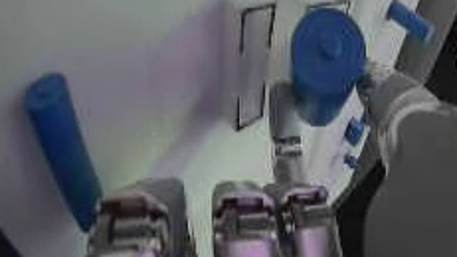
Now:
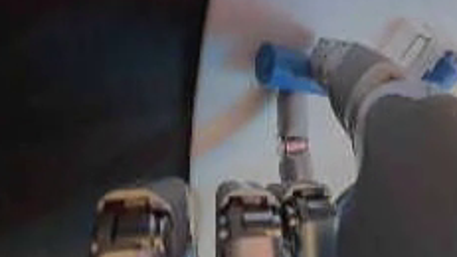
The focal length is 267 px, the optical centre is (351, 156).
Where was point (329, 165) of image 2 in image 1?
hidden
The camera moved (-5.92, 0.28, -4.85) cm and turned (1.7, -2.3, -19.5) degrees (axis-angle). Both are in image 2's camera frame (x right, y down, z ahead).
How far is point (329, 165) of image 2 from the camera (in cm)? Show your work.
Match in image 1: hidden, so can't triangulate
Depth ≈ 24.2 cm
